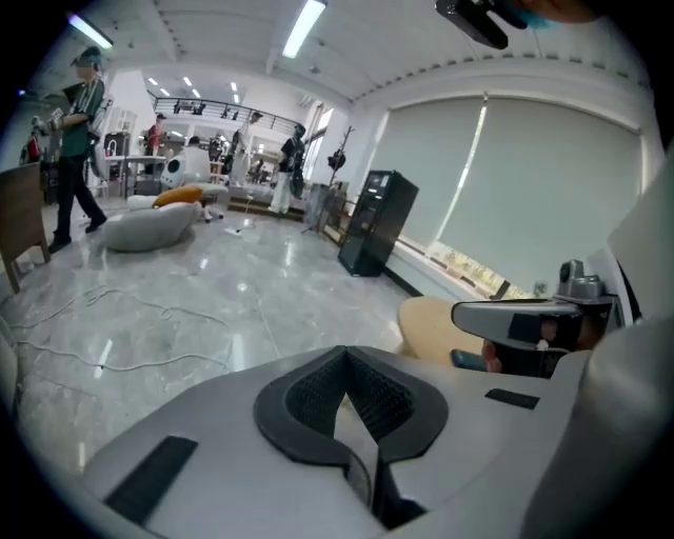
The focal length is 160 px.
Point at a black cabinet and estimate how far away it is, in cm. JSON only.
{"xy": [374, 221], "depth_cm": 138.8}
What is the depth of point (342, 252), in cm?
175.8
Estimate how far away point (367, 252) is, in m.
1.51
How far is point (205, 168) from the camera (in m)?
1.49
